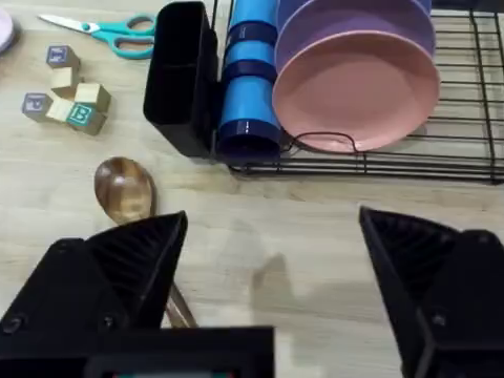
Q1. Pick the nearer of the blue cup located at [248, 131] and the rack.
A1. the blue cup

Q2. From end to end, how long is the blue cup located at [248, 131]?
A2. It comes to about 97 millimeters.

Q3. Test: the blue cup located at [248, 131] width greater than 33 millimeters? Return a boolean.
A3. true

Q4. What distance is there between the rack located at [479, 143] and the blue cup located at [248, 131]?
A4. Straight line: 316 millimeters.

